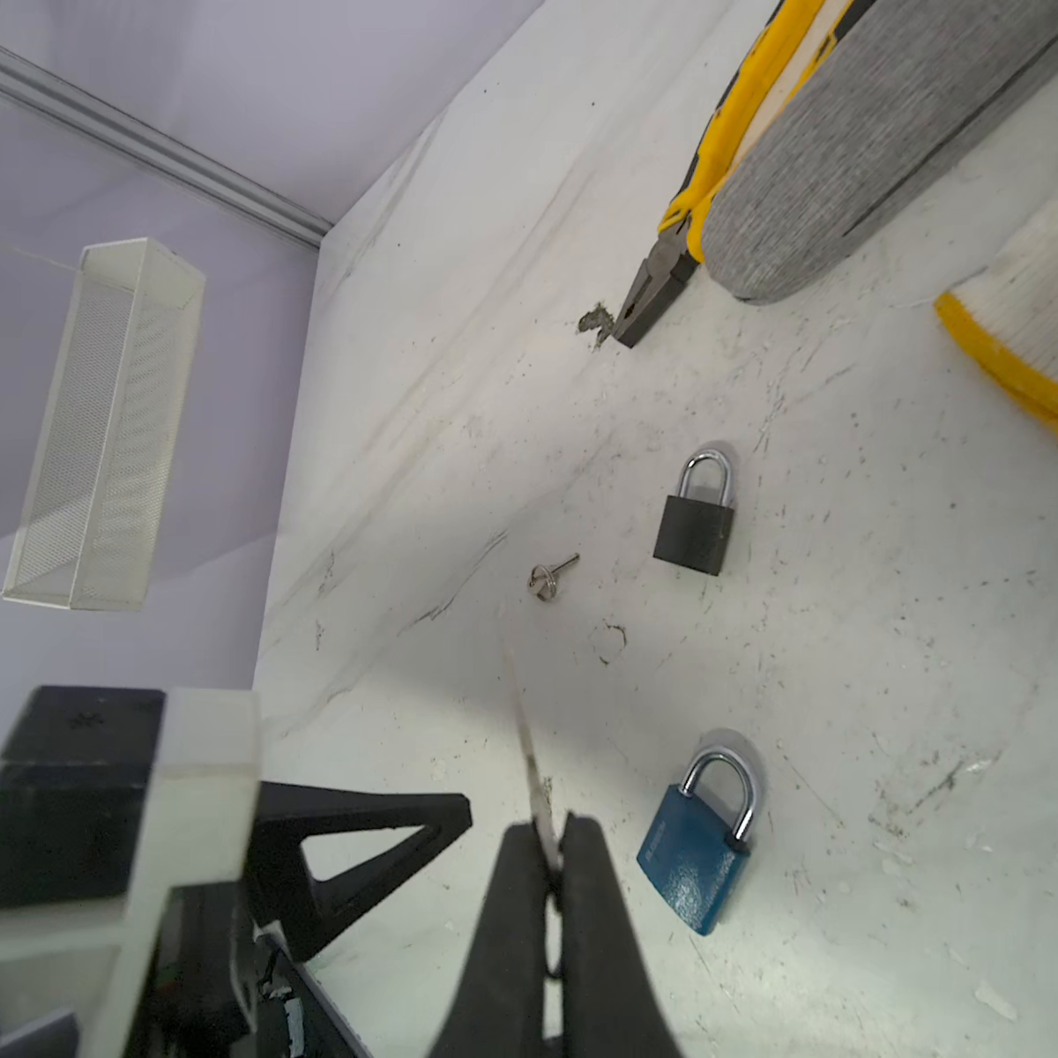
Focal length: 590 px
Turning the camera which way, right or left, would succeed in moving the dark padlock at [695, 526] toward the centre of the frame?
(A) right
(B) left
A
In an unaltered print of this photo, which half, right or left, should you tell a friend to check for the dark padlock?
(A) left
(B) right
B
